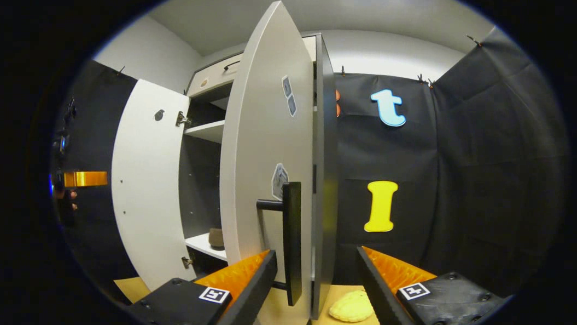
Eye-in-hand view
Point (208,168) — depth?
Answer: 70.8 centimetres.
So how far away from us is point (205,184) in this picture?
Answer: 68.6 centimetres.
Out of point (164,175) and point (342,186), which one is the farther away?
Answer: Point (342,186).
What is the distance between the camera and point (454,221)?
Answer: 52.3 centimetres.
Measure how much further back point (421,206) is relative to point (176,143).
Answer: 15.9 centimetres.
